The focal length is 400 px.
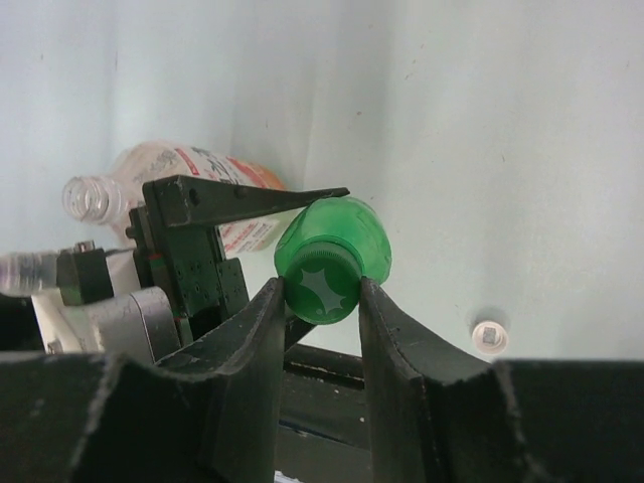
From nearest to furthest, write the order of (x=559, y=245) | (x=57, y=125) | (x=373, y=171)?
(x=559, y=245), (x=373, y=171), (x=57, y=125)

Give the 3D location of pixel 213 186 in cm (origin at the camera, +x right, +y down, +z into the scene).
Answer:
(-5.4, -2.7, 18.8)

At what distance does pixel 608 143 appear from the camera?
1.069 ft

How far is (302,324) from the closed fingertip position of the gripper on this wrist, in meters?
0.078

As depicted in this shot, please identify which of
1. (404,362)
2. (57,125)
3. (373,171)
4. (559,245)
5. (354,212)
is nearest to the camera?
(404,362)

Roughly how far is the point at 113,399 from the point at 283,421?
440 mm

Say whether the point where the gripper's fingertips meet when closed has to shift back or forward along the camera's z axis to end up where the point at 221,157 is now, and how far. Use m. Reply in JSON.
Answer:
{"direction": "forward", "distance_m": 0.181}

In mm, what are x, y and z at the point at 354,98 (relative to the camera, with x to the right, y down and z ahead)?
(29, -148, 399)

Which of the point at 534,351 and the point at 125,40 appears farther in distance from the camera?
the point at 125,40

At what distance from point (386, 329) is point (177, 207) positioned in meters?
0.112

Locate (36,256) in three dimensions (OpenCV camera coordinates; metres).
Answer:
(-0.082, 0.003, 0.110)

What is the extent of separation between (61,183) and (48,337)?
1.730 ft

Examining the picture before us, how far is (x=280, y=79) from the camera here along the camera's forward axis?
0.426 metres

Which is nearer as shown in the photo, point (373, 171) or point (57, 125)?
point (373, 171)

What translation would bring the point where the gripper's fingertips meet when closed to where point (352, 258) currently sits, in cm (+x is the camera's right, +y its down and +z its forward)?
(1.2, -1.1, 0.6)

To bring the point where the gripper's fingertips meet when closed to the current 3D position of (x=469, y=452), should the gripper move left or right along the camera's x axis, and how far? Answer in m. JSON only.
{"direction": "right", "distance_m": 0.018}

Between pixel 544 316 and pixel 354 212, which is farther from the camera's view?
pixel 544 316

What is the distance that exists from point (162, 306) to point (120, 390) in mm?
91

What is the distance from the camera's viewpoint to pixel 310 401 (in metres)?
0.425

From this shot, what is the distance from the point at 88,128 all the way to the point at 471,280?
0.520 m

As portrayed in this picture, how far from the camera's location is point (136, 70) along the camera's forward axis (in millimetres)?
494

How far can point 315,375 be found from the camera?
0.427 m

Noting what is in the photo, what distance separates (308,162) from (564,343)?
11.68 inches

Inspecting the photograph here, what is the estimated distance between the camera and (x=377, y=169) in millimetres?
393

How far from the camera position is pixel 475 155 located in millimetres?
362

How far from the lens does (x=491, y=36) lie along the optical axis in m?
0.353

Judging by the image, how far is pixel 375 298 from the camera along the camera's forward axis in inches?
4.81
